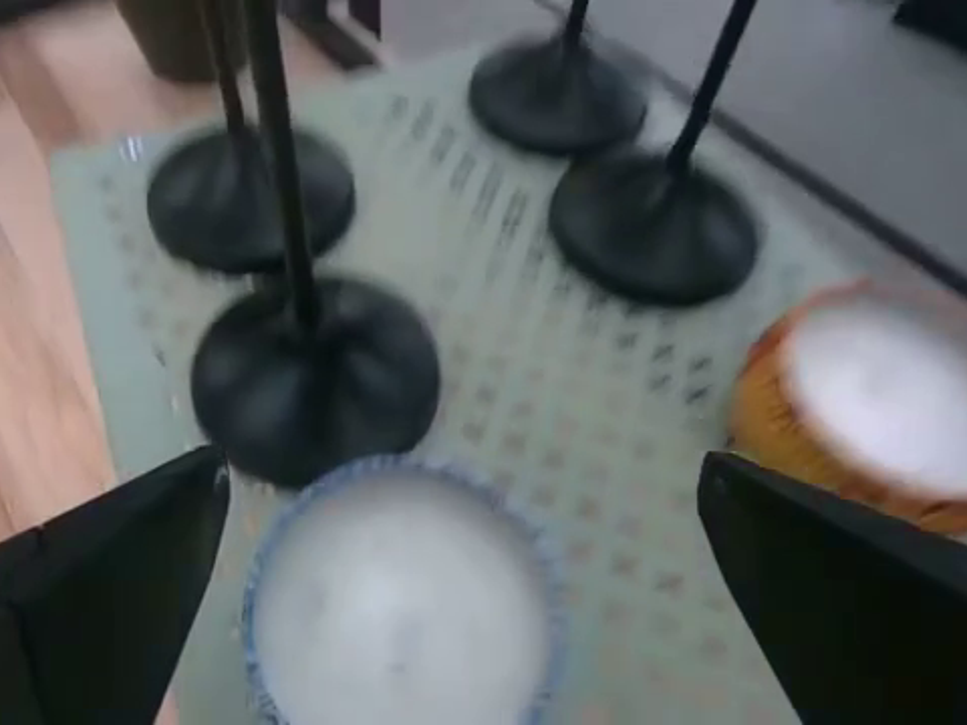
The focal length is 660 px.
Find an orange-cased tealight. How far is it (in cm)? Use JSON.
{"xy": [889, 403], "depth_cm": 15.9}
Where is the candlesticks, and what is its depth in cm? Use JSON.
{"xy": [315, 373], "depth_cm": 16.7}
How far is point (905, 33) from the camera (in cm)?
217.6
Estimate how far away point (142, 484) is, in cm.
8.9
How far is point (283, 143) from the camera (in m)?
0.125
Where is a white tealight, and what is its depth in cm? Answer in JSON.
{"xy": [395, 585], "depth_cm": 13.1}
